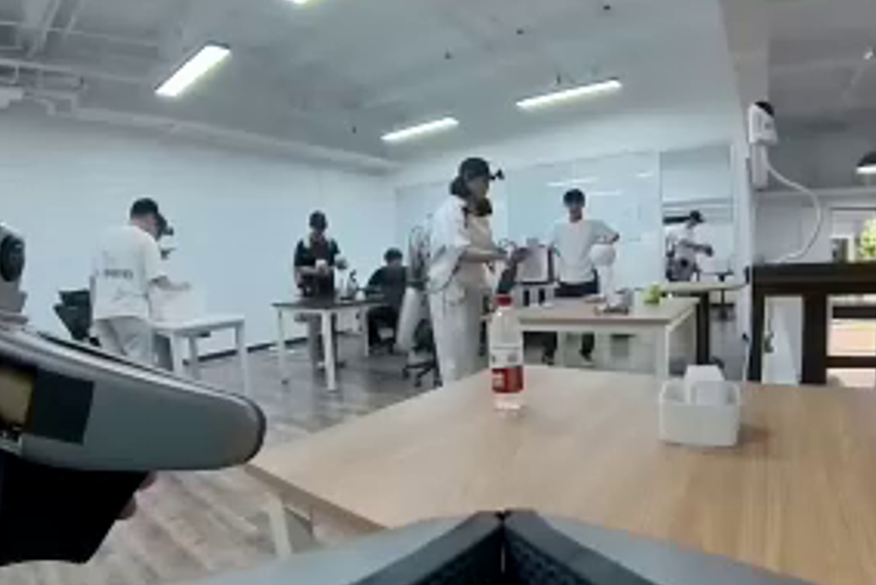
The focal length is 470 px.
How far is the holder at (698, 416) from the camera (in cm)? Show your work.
True size ≈ 11.7 cm
Edge pixels: (660, 405), (738, 405)
Size in the image = 738 − 660 = 78 px
Distance from the camera = focal length × true size ÷ size in the image = 470 × 11.7 ÷ 78 = 70.5 cm
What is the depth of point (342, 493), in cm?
56.0
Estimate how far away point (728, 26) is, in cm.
195.8
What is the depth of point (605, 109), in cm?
550.2
